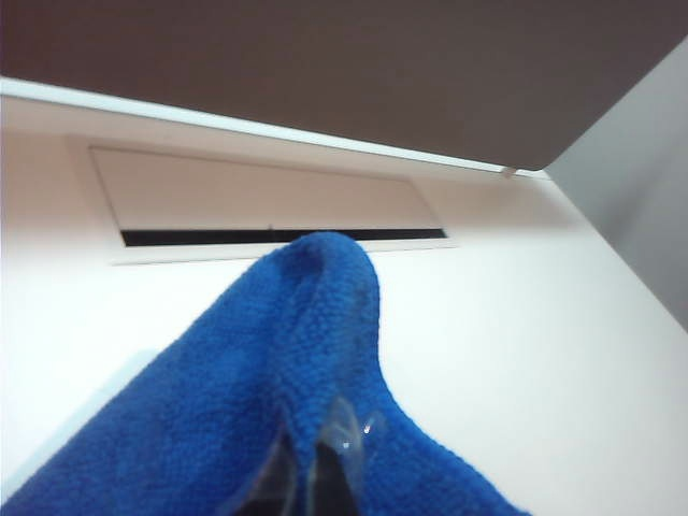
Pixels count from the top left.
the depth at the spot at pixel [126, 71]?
0.361 metres or so.

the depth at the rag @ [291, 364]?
0.107 metres or so.

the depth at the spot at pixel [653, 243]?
1.000 metres or so.

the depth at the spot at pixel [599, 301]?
0.729 metres or so.

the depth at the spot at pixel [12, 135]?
0.324 metres or so.

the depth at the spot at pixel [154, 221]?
0.344 metres or so.

